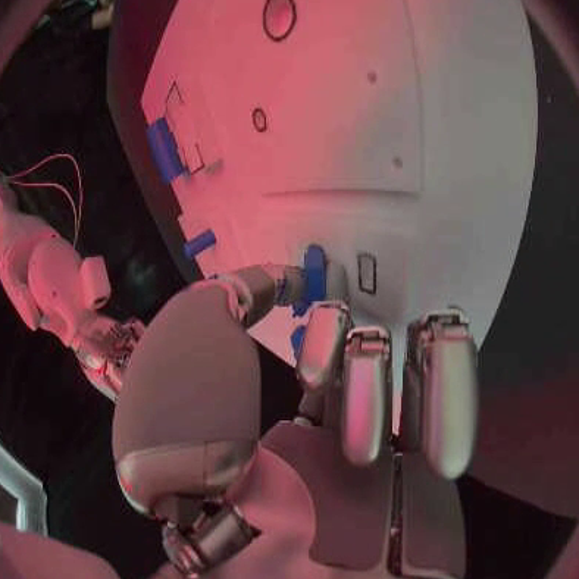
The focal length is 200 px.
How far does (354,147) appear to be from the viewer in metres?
0.088

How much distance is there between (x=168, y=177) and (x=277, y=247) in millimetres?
158

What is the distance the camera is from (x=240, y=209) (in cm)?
18.8

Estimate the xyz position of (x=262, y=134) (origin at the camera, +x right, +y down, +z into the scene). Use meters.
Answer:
(-0.018, -0.085, 0.121)

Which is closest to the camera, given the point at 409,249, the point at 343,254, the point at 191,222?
the point at 409,249

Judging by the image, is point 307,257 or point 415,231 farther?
point 307,257

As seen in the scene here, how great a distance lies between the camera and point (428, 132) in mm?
66

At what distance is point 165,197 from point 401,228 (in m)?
0.416

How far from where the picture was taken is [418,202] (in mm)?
84

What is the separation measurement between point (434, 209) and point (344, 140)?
0.172ft

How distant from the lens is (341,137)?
3.52 inches

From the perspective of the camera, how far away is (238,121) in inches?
5.07

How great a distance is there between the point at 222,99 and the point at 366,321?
180 mm

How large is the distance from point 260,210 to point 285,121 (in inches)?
2.85

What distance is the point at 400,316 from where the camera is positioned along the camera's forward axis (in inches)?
4.84

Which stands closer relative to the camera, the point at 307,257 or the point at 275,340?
the point at 307,257

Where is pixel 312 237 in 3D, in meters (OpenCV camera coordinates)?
(0.017, -0.031, 0.143)

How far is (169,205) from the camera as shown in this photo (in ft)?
1.118

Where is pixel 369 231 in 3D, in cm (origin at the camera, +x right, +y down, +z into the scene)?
(4.7, -2.8, 11.0)

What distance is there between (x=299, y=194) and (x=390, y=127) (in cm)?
7.2

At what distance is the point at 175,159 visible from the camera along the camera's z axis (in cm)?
19.2

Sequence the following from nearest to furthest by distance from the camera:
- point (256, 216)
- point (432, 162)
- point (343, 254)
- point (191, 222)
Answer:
point (432, 162) < point (343, 254) < point (256, 216) < point (191, 222)

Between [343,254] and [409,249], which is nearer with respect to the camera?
[409,249]
